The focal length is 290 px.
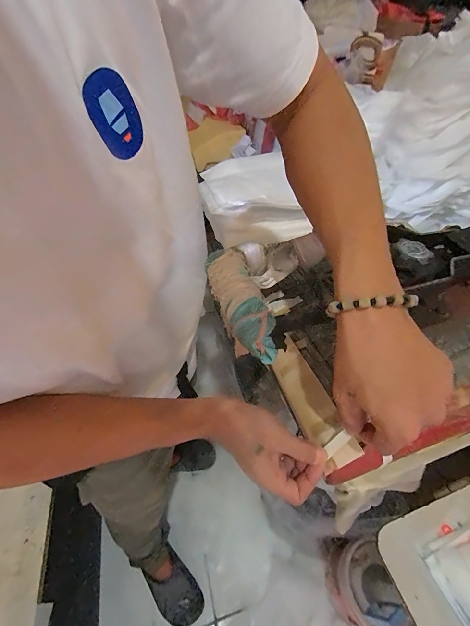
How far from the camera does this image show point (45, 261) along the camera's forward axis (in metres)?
0.206

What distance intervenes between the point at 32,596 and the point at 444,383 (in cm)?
86.1

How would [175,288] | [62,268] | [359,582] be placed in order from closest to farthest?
[62,268] < [175,288] < [359,582]

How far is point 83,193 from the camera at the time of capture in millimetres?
199

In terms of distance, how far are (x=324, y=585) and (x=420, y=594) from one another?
71.8cm

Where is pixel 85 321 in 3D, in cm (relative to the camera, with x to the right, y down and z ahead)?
(-13.5, 0.8, 26.5)

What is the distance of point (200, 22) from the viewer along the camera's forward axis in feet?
0.702

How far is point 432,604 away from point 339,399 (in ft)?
1.054

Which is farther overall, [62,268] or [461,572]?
[461,572]

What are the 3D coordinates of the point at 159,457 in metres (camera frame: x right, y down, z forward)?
(-0.144, 0.275, 0.558)

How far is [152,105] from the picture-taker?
0.225m

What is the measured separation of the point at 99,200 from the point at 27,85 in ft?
0.238

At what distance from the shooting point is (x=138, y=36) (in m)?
0.193

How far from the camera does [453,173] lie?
2.268ft

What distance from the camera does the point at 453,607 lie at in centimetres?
34.7

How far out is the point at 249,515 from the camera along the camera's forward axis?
103.6 centimetres

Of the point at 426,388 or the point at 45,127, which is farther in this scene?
the point at 426,388

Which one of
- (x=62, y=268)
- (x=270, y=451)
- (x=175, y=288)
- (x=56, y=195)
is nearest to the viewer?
(x=56, y=195)

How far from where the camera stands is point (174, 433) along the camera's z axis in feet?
1.001

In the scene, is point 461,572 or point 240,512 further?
point 240,512

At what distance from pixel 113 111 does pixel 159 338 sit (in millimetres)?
239

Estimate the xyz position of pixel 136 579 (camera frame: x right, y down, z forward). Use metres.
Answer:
(-0.344, 0.929, 1.020)

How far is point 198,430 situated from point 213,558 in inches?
37.05
